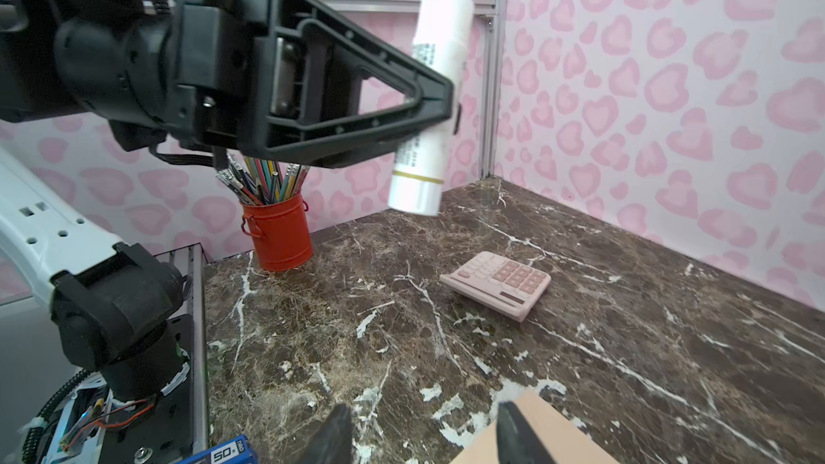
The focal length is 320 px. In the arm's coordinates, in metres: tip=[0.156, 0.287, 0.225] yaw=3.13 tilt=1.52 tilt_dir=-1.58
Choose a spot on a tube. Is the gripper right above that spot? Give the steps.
Tube: pixel (446, 11)
Spot straight below the gripper: below the image
Gap right in the image ≈ 0.016 m
Gap up in the image ≈ 0.097 m
Image right, in the arm's axes = (cos(yaw), sin(yaw)) = (cos(3.13), sin(3.13)) = (-1.000, 0.012)
Image up, in the arm's axes = (-sin(yaw), cos(yaw)) = (-0.012, -1.000)
Move = gap right × image right + gap up × image up = 0.016 × (-1.000, 0.012) + 0.097 × (-0.012, -1.000) = (-0.017, -0.097) m
New position = tip + move = (0.156, 0.287) + (-0.017, -0.097) = (0.139, 0.190) m
Distance to move = √((-0.017)² + (-0.097)²) = 0.098 m
Lined up (within 0.02 m)? 0.098 ≥ 0.02, so no
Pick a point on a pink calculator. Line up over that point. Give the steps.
Pink calculator: pixel (497, 281)
Spot straight below the gripper: below the image
Gap right in the image ≈ 0.099 m
Gap up in the image ≈ 0.298 m
Image right, in the arm's axes = (cos(yaw), sin(yaw)) = (cos(3.13), sin(3.13)) = (-1.000, 0.012)
Image up, in the arm's axes = (-sin(yaw), cos(yaw)) = (-0.012, -1.000)
Move = gap right × image right + gap up × image up = 0.099 × (-1.000, 0.012) + 0.298 × (-0.012, -1.000) = (-0.103, -0.297) m
New position = tip + move = (0.156, 0.287) + (-0.103, -0.297) = (0.053, -0.010) m
Distance to move = √((-0.103)² + (-0.297)²) = 0.314 m
Already lined up (within 0.02 m)? 0.314 ≥ 0.02, so no
